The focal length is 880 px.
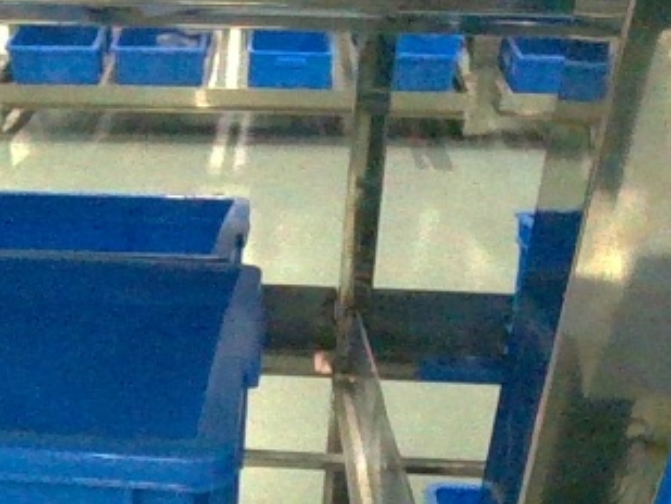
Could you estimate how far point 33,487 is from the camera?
339mm

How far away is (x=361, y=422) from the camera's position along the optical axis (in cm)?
83.6

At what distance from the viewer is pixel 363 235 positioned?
1.043 meters

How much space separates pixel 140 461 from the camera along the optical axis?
324mm

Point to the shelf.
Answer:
[624,379]

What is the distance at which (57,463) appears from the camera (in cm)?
32.0

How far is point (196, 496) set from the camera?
1.152 ft

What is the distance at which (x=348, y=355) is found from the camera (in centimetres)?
99.2

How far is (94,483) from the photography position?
0.326 metres
